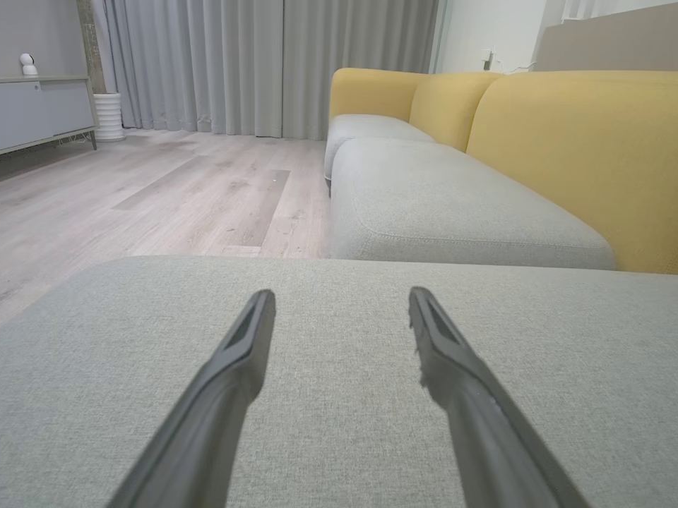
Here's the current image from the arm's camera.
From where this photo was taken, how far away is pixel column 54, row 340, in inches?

approximately 11 inches

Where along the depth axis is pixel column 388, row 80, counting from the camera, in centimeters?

approximately 264 centimeters

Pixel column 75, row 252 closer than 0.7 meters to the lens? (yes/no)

no

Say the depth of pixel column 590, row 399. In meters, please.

approximately 0.25 meters

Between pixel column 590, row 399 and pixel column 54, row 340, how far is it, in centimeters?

approximately 44 centimeters

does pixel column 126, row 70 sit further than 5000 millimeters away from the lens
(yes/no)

no

